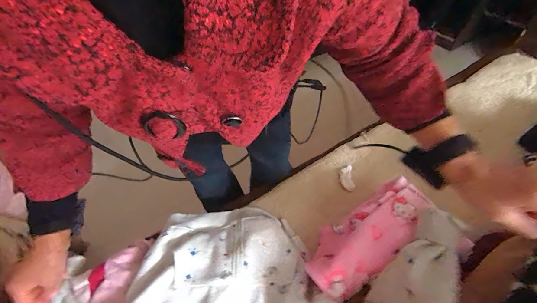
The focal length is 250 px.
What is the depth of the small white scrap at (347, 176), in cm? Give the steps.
Opposite edges: (347, 165), (351, 191)
Actual span ≈ 7.8 cm
Span in the image = sqrt((351 - 347)^2 + (191 - 165)^2) = 26 px
Distance = focal length * actual span / span in the image = 250 * 7.8 / 26 = 75.0 cm
